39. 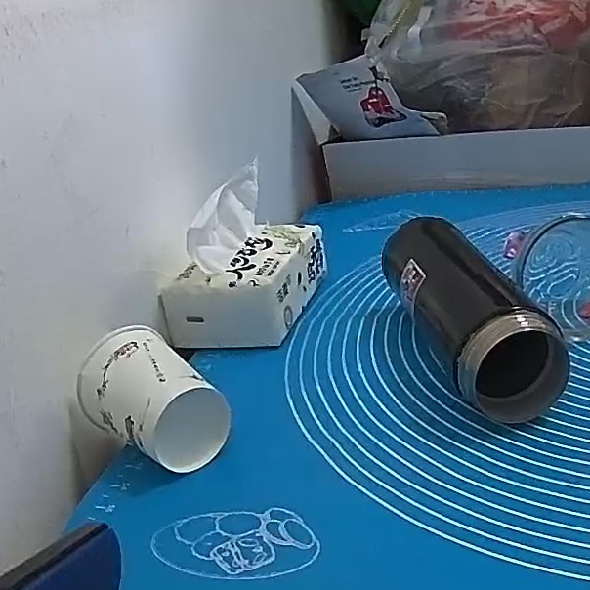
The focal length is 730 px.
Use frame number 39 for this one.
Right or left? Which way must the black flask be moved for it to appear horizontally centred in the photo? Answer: left
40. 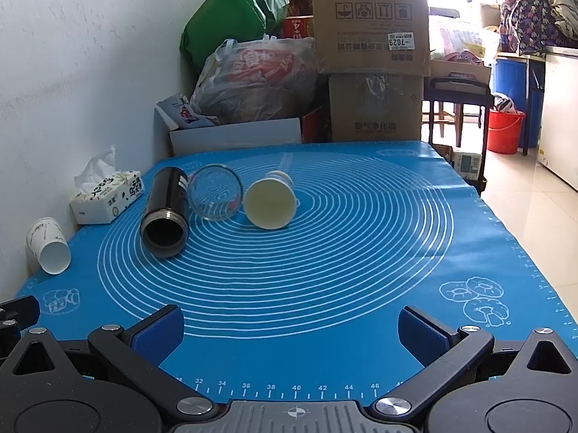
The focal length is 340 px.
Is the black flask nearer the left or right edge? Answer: left
